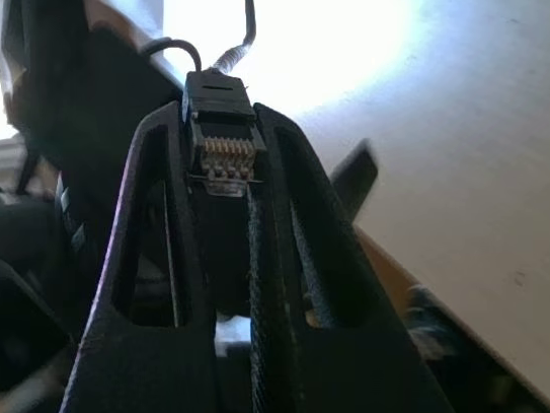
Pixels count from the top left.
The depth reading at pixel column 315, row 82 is 67.1 centimetres.
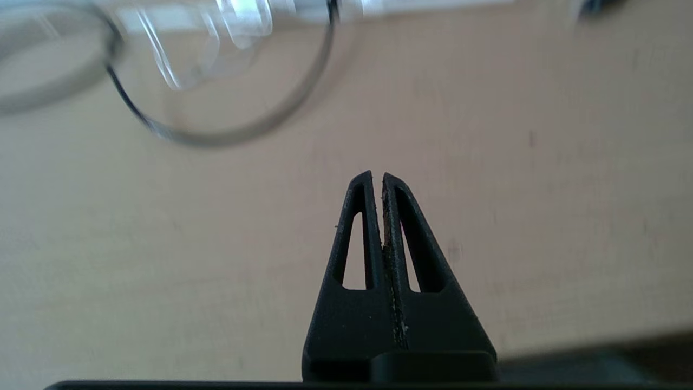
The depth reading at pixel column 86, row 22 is 35.7 centimetres.
